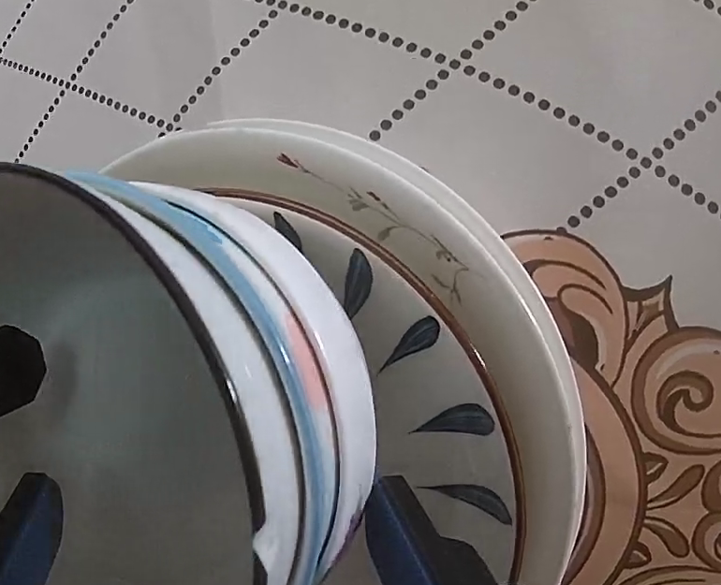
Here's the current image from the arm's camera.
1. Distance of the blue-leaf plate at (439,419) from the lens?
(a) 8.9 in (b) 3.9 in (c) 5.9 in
c
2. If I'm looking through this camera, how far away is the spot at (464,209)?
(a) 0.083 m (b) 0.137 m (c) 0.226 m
b
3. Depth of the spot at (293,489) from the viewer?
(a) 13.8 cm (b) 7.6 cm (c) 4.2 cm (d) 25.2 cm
b
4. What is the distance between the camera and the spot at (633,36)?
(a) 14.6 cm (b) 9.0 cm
a
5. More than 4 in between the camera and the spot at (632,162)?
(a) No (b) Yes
b
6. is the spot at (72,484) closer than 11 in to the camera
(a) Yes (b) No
a
